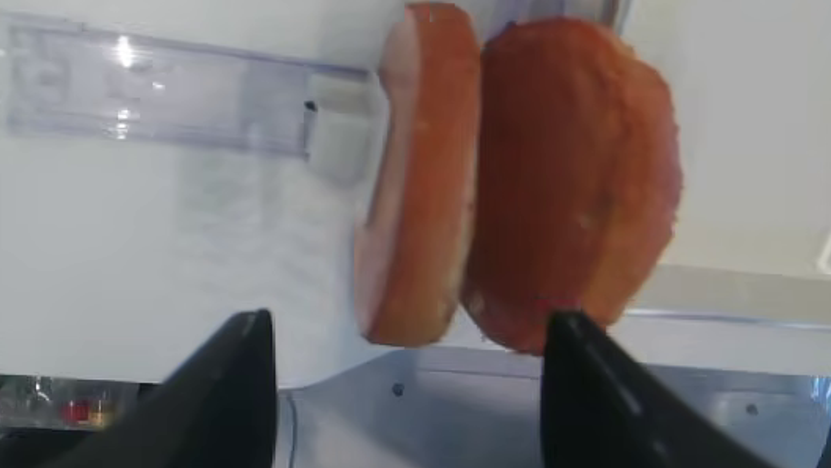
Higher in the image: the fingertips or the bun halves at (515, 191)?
the bun halves at (515, 191)
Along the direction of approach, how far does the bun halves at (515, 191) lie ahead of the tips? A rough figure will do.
4 inches
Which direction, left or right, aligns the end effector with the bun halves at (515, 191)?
right
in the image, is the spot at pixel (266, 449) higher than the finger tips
no
